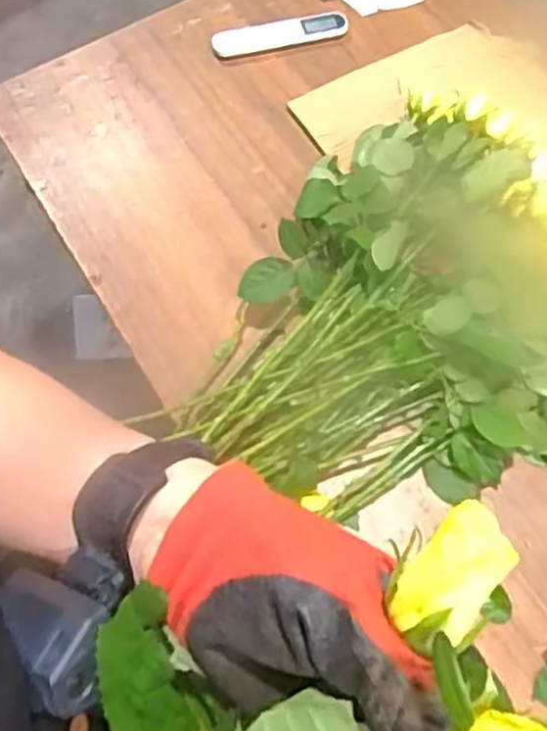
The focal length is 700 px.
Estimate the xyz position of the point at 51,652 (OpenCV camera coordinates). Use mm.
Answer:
(-80, 98, 298)

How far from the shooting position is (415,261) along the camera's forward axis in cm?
64.4

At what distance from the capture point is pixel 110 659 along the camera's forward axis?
300 millimetres

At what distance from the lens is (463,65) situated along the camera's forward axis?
0.814 m

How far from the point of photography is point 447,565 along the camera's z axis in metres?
0.239

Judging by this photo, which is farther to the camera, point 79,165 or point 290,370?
point 79,165

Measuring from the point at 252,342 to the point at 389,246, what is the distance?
0.537 feet

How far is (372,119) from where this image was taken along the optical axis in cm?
76.4

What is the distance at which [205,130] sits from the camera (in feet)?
2.570

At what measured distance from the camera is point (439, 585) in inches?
9.47

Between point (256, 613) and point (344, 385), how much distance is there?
38.4 centimetres

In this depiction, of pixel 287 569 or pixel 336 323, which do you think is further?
pixel 336 323

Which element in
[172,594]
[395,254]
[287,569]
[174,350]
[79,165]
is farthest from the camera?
[79,165]

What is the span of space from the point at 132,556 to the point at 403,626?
0.392ft

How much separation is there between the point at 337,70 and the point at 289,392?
1.376 ft

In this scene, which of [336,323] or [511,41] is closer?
[336,323]

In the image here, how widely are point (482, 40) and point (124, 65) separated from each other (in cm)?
47.4

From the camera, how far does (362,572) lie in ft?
0.888

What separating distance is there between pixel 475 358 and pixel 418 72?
39.4 centimetres

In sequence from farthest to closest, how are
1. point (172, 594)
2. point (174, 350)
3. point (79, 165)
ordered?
1. point (79, 165)
2. point (174, 350)
3. point (172, 594)

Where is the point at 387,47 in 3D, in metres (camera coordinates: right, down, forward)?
(0.148, -0.407, 0.820)

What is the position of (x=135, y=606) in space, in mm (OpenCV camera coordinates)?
(-53, 87, 311)

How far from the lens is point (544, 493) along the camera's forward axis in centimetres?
65.9
